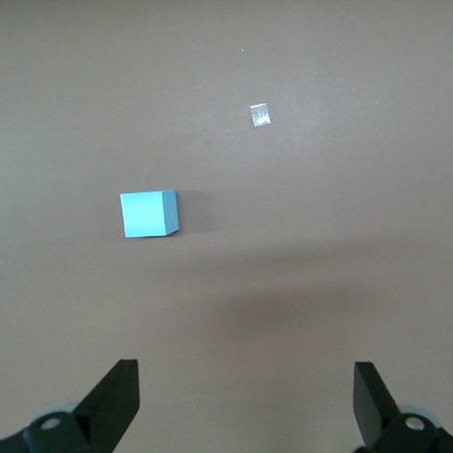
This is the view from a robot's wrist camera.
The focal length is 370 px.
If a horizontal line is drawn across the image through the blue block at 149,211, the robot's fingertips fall below it.
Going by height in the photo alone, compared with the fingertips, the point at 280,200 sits higher.
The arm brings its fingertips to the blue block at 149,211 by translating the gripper 15.6 cm left, 5.8 cm up and 34.0 cm forward.
